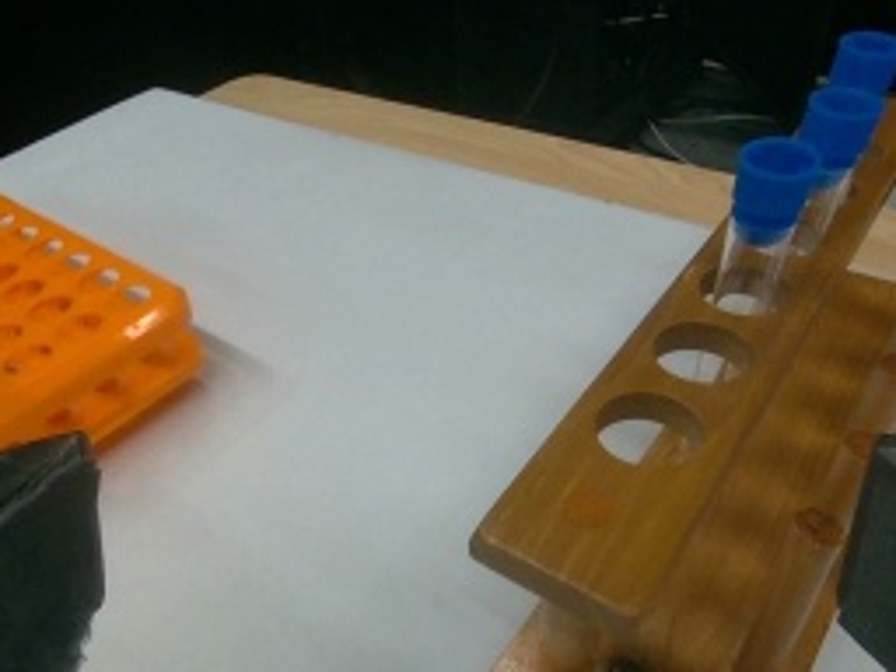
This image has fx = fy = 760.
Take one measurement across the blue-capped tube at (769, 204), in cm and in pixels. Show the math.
Physical size ≈ 4.4 cm
Edges: (746, 314), (785, 136)
Size in pixels = √((785 - 746)² + (314 - 136)²) = 182 px
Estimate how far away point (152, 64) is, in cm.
129.3
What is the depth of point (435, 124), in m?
0.546
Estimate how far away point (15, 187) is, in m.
0.501
